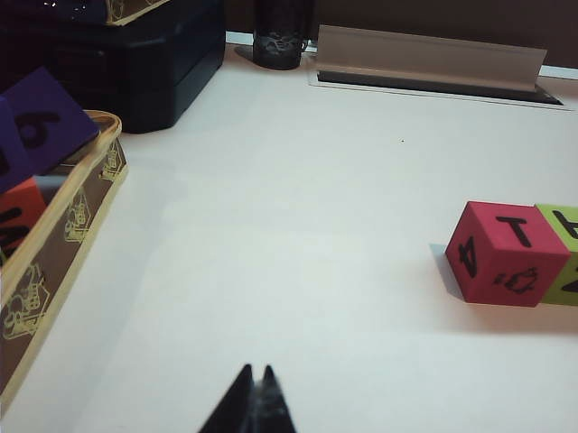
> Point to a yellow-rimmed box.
(77, 212)
